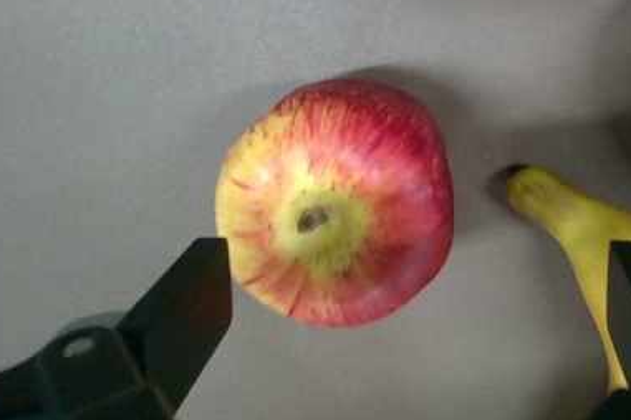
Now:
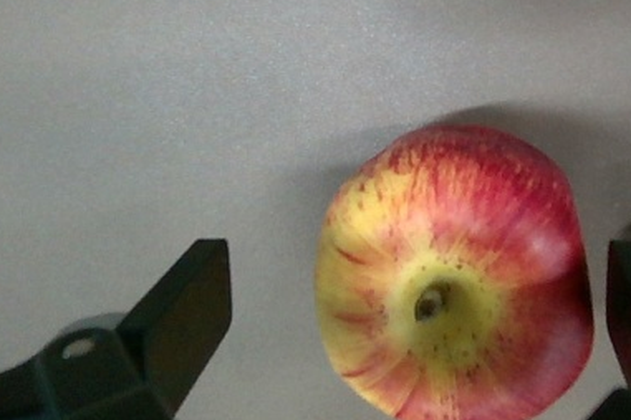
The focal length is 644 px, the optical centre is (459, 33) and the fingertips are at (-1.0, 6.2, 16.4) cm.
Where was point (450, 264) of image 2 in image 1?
[325, 186]
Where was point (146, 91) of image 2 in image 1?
[75, 42]
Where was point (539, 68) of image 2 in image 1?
[425, 36]
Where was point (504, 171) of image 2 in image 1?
[368, 108]
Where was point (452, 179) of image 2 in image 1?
[324, 117]
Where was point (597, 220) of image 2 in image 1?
[469, 167]
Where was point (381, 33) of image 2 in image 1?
[290, 0]
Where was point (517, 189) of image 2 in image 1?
[377, 122]
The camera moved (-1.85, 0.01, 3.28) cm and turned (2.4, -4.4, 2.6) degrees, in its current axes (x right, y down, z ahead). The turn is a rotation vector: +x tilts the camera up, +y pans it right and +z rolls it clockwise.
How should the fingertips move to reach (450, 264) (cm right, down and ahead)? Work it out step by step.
Match in image 1: (325, 186)
Lens distortion: small
Corrected for the turn = (325, 186) rotated by (-2.4, 4.4, -2.6) degrees = (382, 218)
Shift in x = 382 - 450 = -68 px
Pixels from centre = 382 - 459 = -77 px
Depth = (focal length * move right - pixels from centre * move ahead) / shift = (644 * (-1.85) - (-77) * 3.28) / (-68) = (-1191.4 - (-252.56)) / (-68) = -938.84 / (-68) = 13.8 cm
Right of the camera = (x - centre x) * depth / focal length = (450 - 459) * 13.8 / 644 = -0.2 cm
Down from the camera = (y - centre y) * depth / focal length = (264 - 33) * 13.8 / 644 = 5.0 cm
From the fingertips = (right, down, depth) - fingertips = (-0.2, 5.0, 13.8) - (-1.0, 6.2, 16.4) = (0.8, -1.2, -2.6) cm
Is that point where the fingertips would close? maybe
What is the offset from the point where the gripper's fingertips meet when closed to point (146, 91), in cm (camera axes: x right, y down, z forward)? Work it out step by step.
Match in image 1: (75, 42)
Lens distortion: small
Corrected for the turn = (75, 42) rotated by (-2.4, 4.4, -2.6) degrees = (140, 84)
Shift in y = 84 - 91 = -7 px, too small to triangulate
Estimated depth: about 21.6 cm
Right of the camera = (x - centre x) * depth / focal length = (146 - 459) * 21.6 / 644 = -10.5 cm
Down from the camera = (y - centre y) * depth / focal length = (91 - 33) * 21.6 / 644 = 1.9 cm
From the fingertips = (right, down, depth) - fingertips = (-10.5, 1.9, 21.6) - (-1.0, 6.2, 16.4) = (-9.5, -4.3, 5.2) cm
Is that point where the fingertips would close? no
